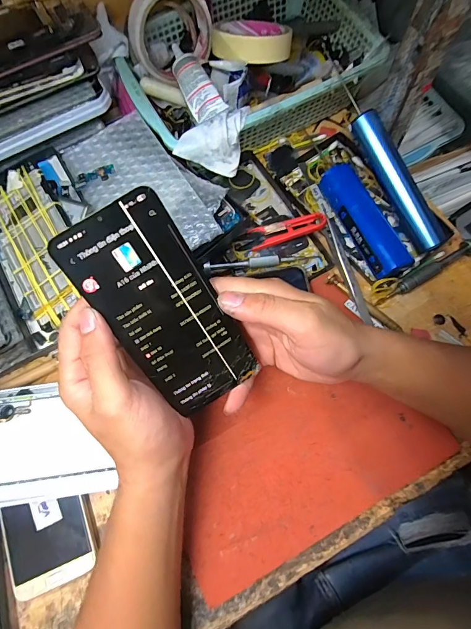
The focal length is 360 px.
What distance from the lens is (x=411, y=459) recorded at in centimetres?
31.6

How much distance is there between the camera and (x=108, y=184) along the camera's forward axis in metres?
0.353

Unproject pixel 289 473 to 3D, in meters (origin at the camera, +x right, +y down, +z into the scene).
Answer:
(0.048, 0.142, 0.320)

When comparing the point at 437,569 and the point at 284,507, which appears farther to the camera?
the point at 437,569

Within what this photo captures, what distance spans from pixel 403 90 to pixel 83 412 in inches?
14.88

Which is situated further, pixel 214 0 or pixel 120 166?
pixel 214 0

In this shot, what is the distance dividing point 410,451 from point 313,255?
0.691ft

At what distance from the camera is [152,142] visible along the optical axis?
1.185ft

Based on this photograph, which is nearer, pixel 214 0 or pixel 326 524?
pixel 326 524

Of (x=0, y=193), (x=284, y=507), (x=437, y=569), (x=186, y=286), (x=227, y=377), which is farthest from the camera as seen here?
(x=437, y=569)

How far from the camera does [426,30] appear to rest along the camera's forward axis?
0.279 m

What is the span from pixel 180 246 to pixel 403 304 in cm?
25.2

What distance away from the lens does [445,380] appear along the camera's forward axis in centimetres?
26.7

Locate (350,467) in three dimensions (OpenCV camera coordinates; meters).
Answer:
(0.102, 0.136, 0.319)

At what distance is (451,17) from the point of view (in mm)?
269

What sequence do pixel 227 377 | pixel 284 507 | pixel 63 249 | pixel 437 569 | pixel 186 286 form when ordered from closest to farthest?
pixel 63 249 < pixel 186 286 < pixel 227 377 < pixel 284 507 < pixel 437 569

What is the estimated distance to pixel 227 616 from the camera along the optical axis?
29.2 cm

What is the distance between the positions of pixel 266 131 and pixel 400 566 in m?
0.526

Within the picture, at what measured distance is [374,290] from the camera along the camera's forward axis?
0.369 meters

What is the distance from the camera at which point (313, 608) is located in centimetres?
40.5

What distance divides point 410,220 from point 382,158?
68 mm

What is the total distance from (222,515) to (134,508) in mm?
104

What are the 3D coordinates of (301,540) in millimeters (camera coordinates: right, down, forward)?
(56, 191, 304)
